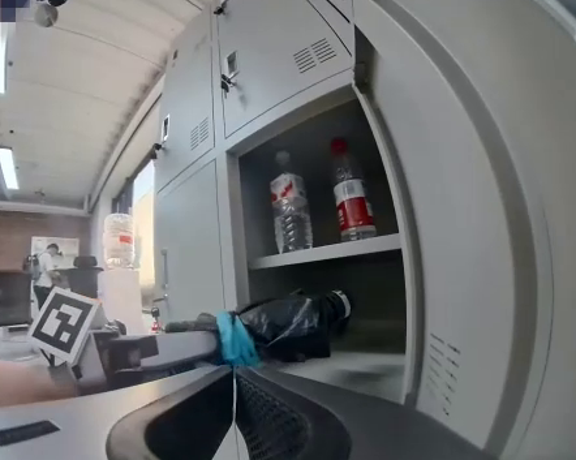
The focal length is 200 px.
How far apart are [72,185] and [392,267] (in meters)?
5.057

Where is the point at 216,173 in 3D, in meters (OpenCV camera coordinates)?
(-0.134, -0.114, 0.370)

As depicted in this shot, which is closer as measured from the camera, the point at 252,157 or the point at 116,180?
the point at 252,157

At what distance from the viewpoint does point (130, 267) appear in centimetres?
126.2

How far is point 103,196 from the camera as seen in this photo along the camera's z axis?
2.873 m

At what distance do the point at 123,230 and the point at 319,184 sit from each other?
1540mm

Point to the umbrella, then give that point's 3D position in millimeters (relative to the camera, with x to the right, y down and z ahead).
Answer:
(288, 321), at (3, 93, 190)

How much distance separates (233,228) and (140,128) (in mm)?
2703

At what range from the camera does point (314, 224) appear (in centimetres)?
65.5

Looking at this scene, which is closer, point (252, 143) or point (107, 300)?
point (252, 143)

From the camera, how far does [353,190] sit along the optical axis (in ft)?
1.211

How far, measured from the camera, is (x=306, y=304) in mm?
202

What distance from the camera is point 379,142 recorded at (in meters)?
0.234

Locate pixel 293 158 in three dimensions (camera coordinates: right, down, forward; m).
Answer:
(0.017, -0.165, 0.463)

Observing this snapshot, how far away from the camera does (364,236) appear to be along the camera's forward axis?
0.350 m

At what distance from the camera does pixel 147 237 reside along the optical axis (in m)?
2.202

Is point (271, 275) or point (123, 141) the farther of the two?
point (123, 141)

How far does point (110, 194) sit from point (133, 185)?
913mm
